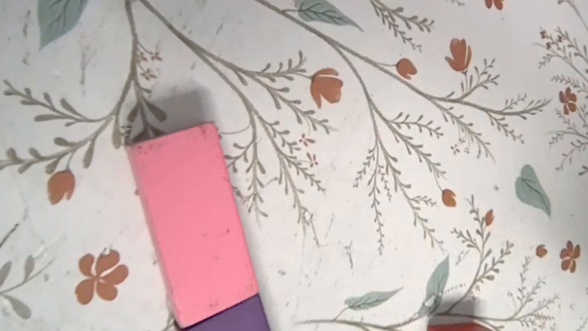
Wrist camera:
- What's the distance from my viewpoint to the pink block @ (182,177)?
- ~17.5 cm
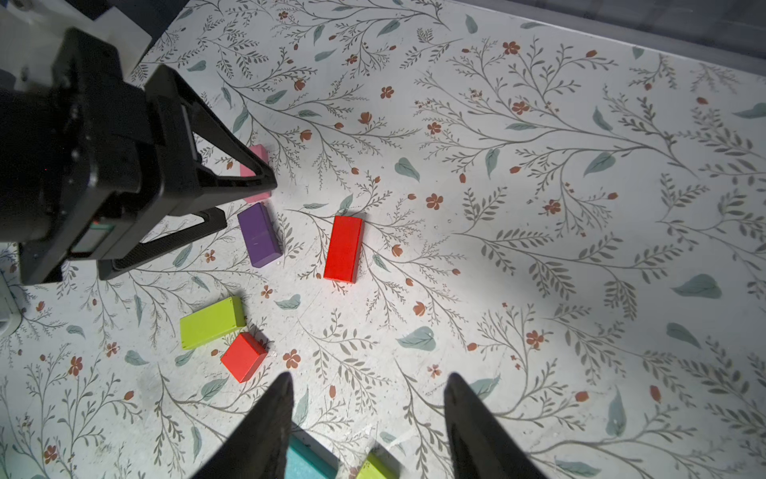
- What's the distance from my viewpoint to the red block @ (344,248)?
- ~26.2 cm
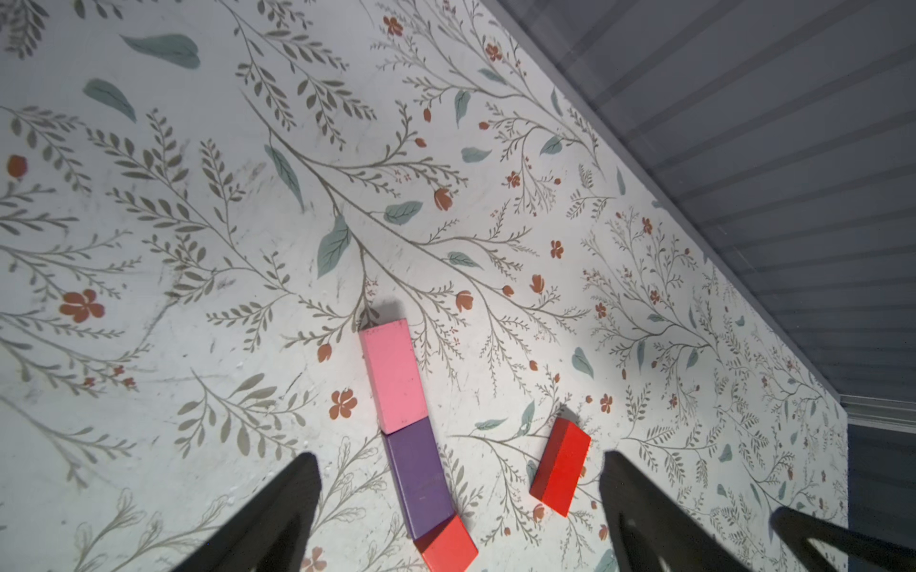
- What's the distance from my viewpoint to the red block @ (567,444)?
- ~25.1 cm
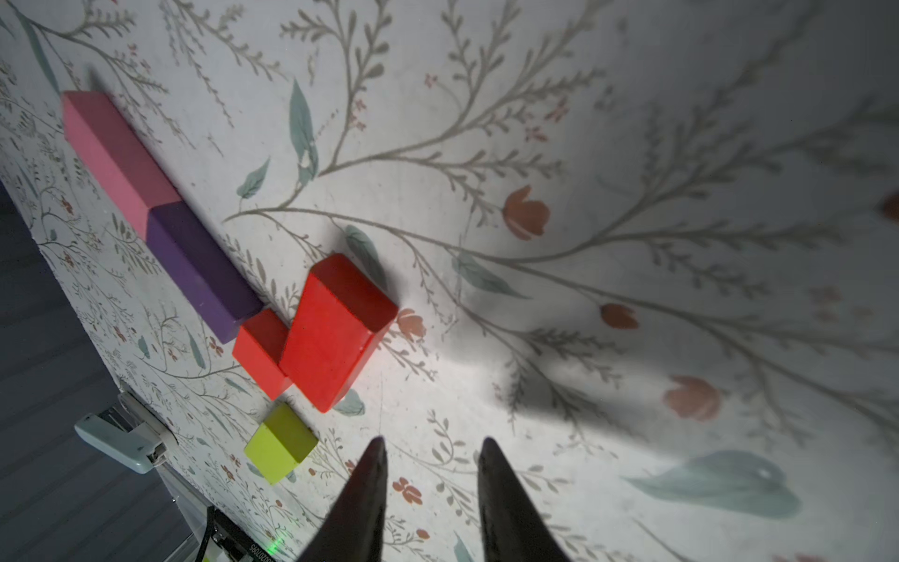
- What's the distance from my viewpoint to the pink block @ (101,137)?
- ~13.9 cm
